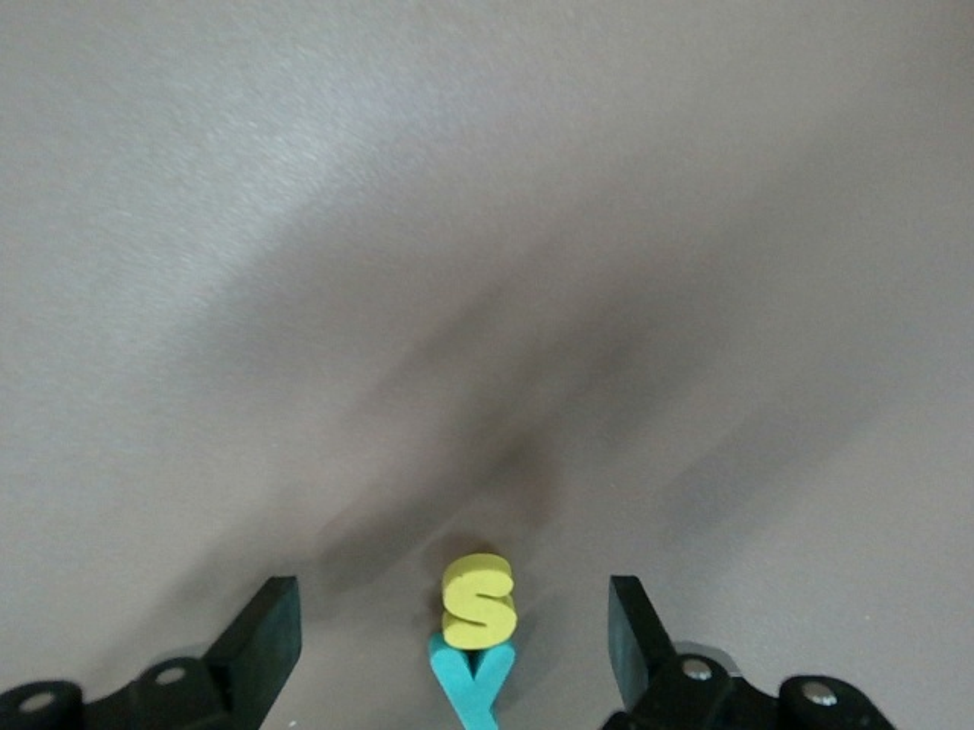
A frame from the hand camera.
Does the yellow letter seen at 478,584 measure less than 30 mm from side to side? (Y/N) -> Y.
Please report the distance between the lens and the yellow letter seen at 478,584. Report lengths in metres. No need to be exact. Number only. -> 0.15
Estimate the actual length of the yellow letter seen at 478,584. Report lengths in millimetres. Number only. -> 26
